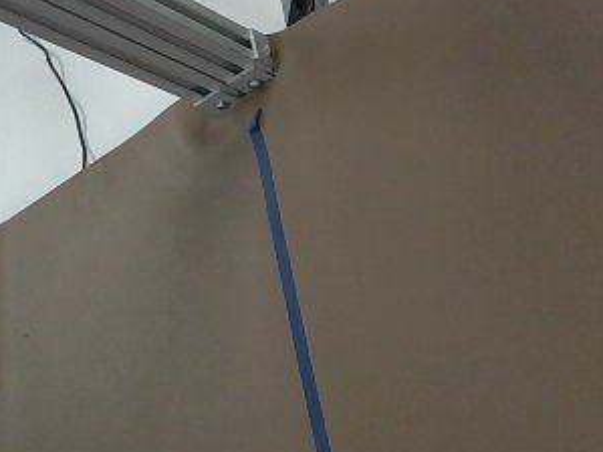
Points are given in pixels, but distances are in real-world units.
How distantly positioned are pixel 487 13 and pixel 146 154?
0.963 ft

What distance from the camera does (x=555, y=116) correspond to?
1.681 ft

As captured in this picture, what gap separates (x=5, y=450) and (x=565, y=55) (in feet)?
1.742

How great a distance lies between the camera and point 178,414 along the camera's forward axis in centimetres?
64.4

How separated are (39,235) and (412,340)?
1.253 feet

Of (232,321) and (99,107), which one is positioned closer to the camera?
(232,321)

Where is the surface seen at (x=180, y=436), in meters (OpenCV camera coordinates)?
(-0.082, 0.142, 0.640)

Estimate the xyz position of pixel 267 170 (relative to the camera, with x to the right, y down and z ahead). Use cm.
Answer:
(-2.3, -3.8, 63.5)

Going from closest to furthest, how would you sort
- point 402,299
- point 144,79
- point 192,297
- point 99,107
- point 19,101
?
1. point 402,299
2. point 144,79
3. point 192,297
4. point 99,107
5. point 19,101

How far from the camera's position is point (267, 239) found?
62.4 cm

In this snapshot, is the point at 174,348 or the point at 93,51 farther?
the point at 174,348

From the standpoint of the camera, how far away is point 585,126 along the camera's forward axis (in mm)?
501

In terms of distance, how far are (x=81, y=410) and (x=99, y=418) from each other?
2.3 cm

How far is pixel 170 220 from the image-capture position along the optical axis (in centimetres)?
68.8

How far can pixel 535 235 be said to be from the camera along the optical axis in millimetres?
506

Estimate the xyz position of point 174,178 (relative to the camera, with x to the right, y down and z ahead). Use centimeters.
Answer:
(-9.5, -3.5, 69.4)

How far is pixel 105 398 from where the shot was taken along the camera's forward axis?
69.5cm

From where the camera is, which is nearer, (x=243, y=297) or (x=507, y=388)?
(x=507, y=388)

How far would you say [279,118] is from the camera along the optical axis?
2.094ft

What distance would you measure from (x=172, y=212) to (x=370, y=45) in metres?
0.197

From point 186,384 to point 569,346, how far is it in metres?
0.270

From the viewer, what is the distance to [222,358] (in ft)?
2.061

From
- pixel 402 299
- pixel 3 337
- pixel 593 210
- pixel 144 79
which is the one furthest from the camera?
pixel 3 337
